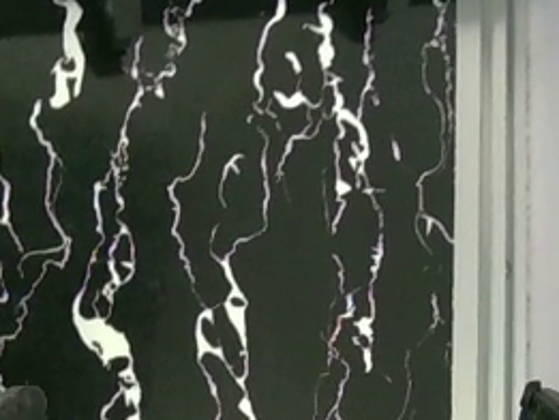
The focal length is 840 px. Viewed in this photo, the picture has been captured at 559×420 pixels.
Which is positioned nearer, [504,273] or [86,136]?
[86,136]

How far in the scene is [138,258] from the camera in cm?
37.3

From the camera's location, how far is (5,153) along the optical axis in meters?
0.363

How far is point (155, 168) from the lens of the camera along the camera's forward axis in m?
0.387

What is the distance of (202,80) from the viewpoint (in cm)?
40.8

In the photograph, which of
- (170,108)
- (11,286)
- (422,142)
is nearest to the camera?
(11,286)

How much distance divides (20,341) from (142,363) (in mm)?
52

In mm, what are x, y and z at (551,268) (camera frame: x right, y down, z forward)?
(164, 36, 505)

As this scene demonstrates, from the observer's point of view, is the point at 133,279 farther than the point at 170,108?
No

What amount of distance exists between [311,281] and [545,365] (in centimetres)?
17.9

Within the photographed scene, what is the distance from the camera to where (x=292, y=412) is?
383 millimetres

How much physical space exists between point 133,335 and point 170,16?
154 millimetres

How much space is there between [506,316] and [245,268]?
0.184m

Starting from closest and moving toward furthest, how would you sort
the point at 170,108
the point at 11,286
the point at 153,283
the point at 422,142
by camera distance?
1. the point at 11,286
2. the point at 153,283
3. the point at 170,108
4. the point at 422,142

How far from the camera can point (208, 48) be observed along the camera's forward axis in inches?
16.28

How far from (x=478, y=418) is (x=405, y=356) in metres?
0.068

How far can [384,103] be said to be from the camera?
17.55 inches

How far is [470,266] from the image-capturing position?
1.464ft

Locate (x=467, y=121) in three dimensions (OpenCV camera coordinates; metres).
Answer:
(0.105, -0.049, 0.473)

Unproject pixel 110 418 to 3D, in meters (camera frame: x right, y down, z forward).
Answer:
(-0.072, 0.089, 0.350)

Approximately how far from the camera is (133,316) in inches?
14.40

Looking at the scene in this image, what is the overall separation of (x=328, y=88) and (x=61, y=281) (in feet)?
0.552

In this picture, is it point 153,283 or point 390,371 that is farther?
point 390,371
